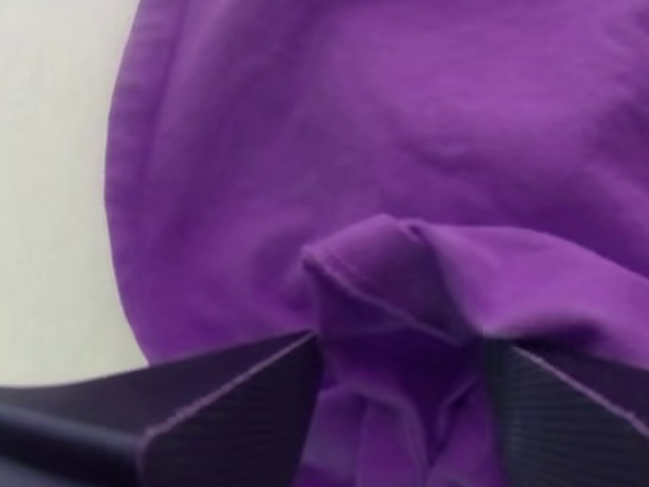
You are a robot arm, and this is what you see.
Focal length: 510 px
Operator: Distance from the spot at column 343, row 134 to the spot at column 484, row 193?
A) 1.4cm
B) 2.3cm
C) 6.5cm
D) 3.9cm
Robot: D
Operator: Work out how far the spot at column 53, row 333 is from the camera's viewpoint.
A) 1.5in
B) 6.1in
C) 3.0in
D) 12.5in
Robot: B
